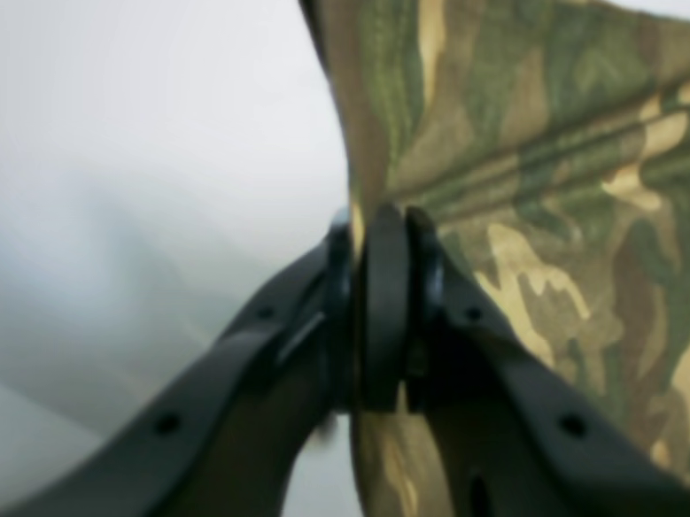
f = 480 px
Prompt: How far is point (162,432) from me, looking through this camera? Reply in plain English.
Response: That's 6.5 centimetres.

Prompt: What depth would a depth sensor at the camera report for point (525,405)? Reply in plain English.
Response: 6.4 centimetres.

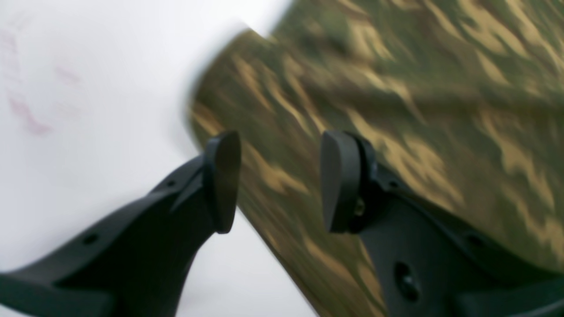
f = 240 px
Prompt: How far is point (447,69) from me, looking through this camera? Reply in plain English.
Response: That's 20.4 centimetres.

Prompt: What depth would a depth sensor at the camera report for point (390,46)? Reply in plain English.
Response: 21.3 centimetres.

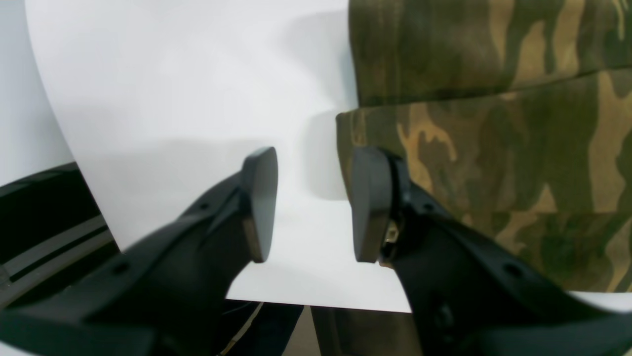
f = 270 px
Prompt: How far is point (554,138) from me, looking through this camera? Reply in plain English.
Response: That's 12.3 centimetres.

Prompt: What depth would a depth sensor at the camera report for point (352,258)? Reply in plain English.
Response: 19.6 centimetres.

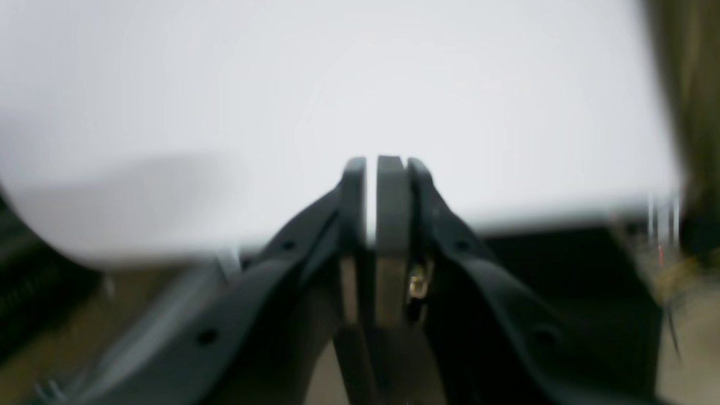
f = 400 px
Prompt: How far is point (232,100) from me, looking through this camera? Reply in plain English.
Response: That's 21.7 centimetres.

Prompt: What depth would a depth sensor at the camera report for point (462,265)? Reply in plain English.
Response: 7.9 centimetres.

